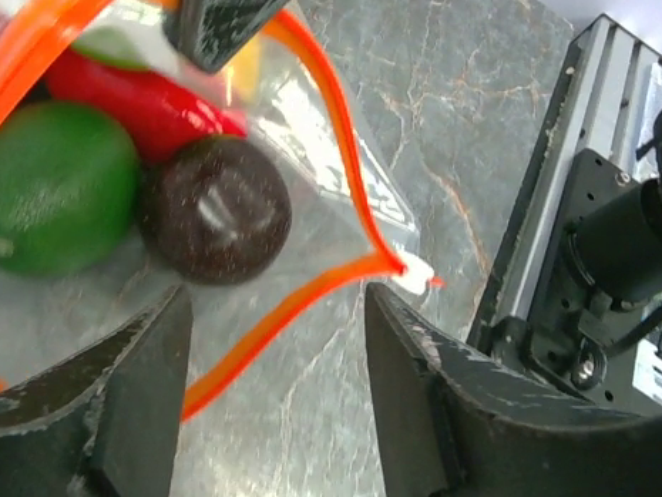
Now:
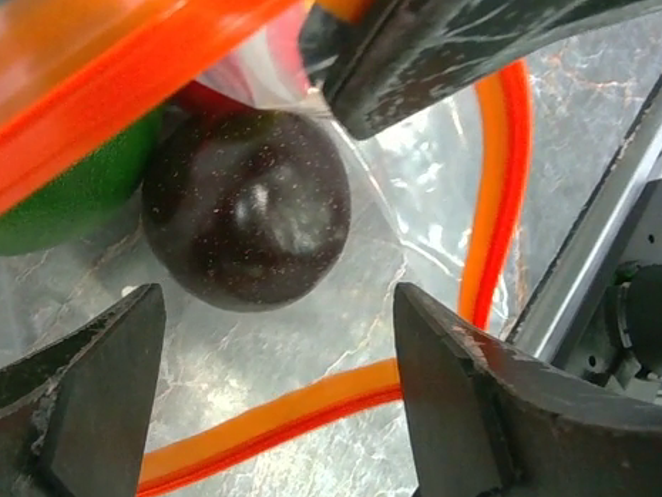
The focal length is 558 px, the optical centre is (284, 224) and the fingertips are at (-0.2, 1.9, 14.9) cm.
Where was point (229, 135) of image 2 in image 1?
[190, 155]
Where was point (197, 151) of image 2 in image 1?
[169, 172]
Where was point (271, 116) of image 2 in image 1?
[218, 139]
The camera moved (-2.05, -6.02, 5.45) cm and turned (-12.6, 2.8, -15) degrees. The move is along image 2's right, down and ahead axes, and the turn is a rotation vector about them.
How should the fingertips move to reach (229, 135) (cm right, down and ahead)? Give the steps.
Match in image 1: (190, 155)
Lens distortion: small
With the camera's turn undone = (190, 155) rotated by (12.6, -2.8, 15) degrees = (195, -3)
Parallax in y = -3 − 135 = -138 px
Pixels from centre = -3 − 224 = -227 px
Depth = (focal length × move down − pixels from centre × move ahead) ÷ parallax = (558 × (-6.02) − (-227) × 5.45) ÷ (-138) = (-3359.16 − (-1237.15)) ÷ (-138) = -2122.01 ÷ (-138) = 15.4 cm
Right of the camera = (x − centre x) × depth ÷ focal length = (229 − 284) × 15.4 ÷ 558 = -1.5 cm
Down from the camera = (y − centre y) × depth ÷ focal length = (135 − 224) × 15.4 ÷ 558 = -2.5 cm
Offset = (right, down, depth) − fingertips = (-1.5, -2.5, 15.4) − (-0.2, 1.9, 14.9) = (-1.3, -4.4, 0.5) cm
Between the fingers? no
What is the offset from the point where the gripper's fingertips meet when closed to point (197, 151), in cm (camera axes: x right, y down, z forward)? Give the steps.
Match in image 1: (169, 172)
Lens distortion: small
With the camera's turn undone = (169, 172) rotated by (12.6, -2.8, 15) degrees = (169, 9)
Parallax in y = 9 − 151 = -142 px
Pixels from centre = 9 − 224 = -215 px
Depth = (focal length × move down − pixels from centre × move ahead) ÷ parallax = (558 × (-6.02) − (-215) × 5.45) ÷ (-142) = (-3359.16 − (-1171.75)) ÷ (-142) = -2187.41 ÷ (-142) = 15.4 cm
Right of the camera = (x − centre x) × depth ÷ focal length = (197 − 284) × 15.4 ÷ 558 = -2.4 cm
Down from the camera = (y − centre y) × depth ÷ focal length = (151 − 224) × 15.4 ÷ 558 = -2.0 cm
Offset = (right, down, depth) − fingertips = (-2.4, -2.0, 15.4) − (-0.2, 1.9, 14.9) = (-2.2, -3.9, 0.5) cm
Between the fingers? no
